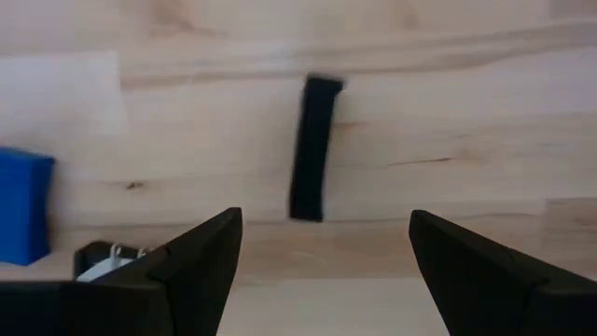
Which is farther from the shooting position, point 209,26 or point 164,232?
point 164,232

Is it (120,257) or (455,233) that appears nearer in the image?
(455,233)

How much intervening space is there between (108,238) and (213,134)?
91mm

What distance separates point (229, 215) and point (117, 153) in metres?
0.108

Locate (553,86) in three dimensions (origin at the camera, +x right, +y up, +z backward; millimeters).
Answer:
(125, 41, -147)

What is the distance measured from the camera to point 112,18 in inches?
6.06

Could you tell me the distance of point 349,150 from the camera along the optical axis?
0.523 ft

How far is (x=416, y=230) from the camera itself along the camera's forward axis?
0.102 metres

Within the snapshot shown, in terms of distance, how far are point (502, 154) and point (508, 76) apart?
0.128ft

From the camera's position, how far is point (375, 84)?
15.2 cm

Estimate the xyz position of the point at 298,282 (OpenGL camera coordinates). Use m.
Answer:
(0.000, -0.065, -0.176)

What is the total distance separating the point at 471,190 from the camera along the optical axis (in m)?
0.159

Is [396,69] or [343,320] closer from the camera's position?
[396,69]

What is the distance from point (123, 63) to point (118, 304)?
15.1cm

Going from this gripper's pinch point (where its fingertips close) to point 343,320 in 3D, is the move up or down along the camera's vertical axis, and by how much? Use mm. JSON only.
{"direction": "down", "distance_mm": 71}

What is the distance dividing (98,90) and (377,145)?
0.499 feet

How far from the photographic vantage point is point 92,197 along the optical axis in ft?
0.570

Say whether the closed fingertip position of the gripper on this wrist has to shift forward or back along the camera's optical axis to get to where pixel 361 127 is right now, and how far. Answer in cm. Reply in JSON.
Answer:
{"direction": "forward", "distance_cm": 4.7}

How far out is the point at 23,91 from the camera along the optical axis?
0.539 ft

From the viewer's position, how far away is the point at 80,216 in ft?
0.579

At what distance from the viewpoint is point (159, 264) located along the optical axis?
6.4cm

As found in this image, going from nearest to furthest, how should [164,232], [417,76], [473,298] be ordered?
[473,298] < [417,76] < [164,232]

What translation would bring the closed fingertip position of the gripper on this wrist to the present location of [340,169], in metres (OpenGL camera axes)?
(0.011, 0.019, -0.052)

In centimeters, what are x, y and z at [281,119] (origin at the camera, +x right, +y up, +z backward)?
(-0.9, 2.6, -15.8)

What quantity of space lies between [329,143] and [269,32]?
64 mm

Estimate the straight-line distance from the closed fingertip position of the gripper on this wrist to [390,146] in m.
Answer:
0.068

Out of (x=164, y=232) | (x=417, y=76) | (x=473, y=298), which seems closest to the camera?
(x=473, y=298)
